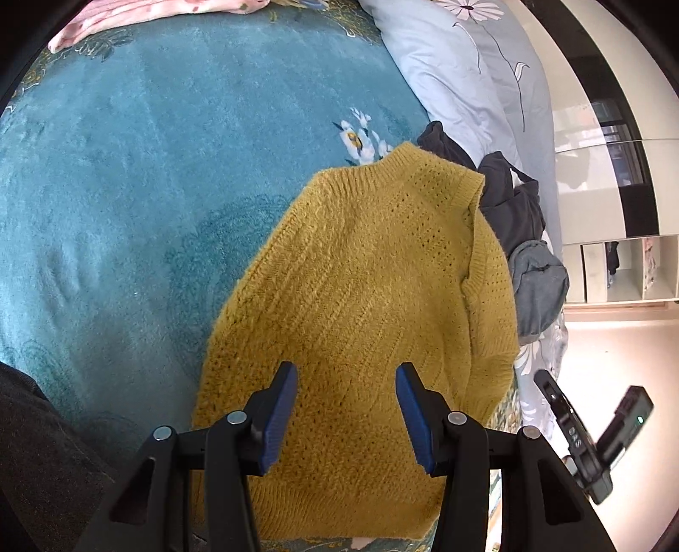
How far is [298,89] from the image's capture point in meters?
0.220

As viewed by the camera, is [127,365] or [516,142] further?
[516,142]

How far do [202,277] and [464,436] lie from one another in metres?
0.181

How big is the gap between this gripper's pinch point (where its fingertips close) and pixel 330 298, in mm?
91

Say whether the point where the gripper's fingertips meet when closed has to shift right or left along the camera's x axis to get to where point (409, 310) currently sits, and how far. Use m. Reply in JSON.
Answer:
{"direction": "right", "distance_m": 0.066}

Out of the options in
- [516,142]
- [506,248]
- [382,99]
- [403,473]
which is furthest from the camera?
[516,142]

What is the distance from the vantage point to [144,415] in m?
0.129

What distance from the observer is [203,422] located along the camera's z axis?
0.144 m

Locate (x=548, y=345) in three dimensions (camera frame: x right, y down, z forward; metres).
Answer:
(0.607, 0.135, 0.593)

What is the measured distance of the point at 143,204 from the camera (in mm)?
138

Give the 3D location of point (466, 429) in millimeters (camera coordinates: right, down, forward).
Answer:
(38, 40, 68)

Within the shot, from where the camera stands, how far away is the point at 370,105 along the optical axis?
0.288 m

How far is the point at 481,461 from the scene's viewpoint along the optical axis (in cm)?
5.4

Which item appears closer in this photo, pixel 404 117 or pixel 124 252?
pixel 124 252

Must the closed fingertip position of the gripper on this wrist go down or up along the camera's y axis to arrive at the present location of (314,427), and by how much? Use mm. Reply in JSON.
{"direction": "down", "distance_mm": 72}

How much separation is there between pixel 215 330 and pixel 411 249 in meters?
0.201

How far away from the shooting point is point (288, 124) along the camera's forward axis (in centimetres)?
21.4

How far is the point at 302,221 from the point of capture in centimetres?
20.0

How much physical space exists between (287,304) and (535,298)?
1.265 feet

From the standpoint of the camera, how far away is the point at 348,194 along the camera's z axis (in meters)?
0.225

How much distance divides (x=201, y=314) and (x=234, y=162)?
126 millimetres

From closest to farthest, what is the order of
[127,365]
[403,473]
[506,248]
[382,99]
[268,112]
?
[127,365], [268,112], [403,473], [382,99], [506,248]

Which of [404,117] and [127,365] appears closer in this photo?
[127,365]

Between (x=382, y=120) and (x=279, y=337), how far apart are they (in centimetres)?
31.6

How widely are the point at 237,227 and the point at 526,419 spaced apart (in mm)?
873

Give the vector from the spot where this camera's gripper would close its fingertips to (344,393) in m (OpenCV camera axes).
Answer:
(0.000, 0.047, 0.085)

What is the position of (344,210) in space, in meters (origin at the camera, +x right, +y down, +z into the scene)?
(0.000, -0.079, 0.223)
